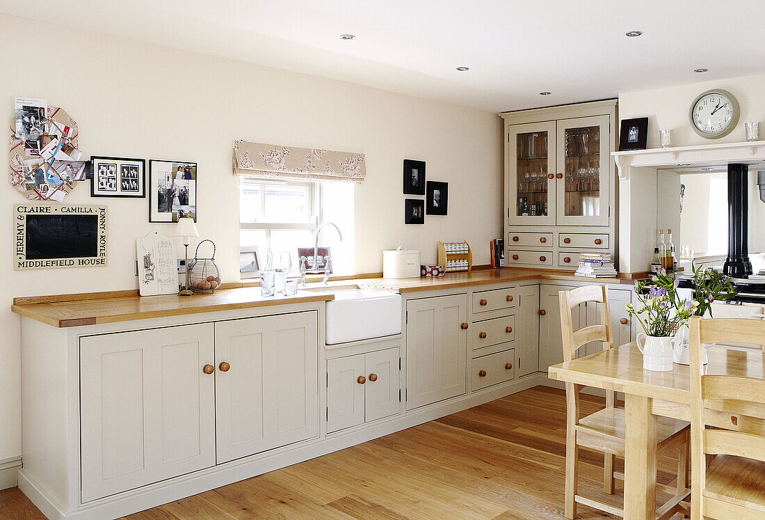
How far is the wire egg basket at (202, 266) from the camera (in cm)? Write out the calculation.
Edge pixels: (203, 239), (204, 293)
Actual span ≈ 30.6 cm
Span in pixels = √((204 - 203)² + (293 - 239)²) = 54 px
Focal length ≈ 640 px
Depth = focal length × actual span / span in pixels = 640 × 30.6 / 54 = 362.7 cm
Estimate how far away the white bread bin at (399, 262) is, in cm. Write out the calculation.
Edge pixels: (382, 262), (420, 262)
Actual span ≈ 27.4 cm
Span in pixels = 420 - 382 = 38 px
Depth = focal length × actual span / span in pixels = 640 × 27.4 / 38 = 461.5 cm
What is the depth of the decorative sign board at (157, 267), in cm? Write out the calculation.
Edge pixels: (154, 230), (159, 295)
Actual span ≈ 35.3 cm
Span in pixels = √((159 - 154)² + (295 - 230)²) = 65 px
Depth = focal length × actual span / span in pixels = 640 × 35.3 / 65 = 347.6 cm
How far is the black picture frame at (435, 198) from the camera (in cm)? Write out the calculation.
Edge pixels: (437, 181), (436, 215)
Actual span ≈ 27.4 cm
Span in pixels = √((437 - 436)² + (215 - 181)²) = 34 px
Depth = focal length × actual span / span in pixels = 640 × 27.4 / 34 = 515.8 cm
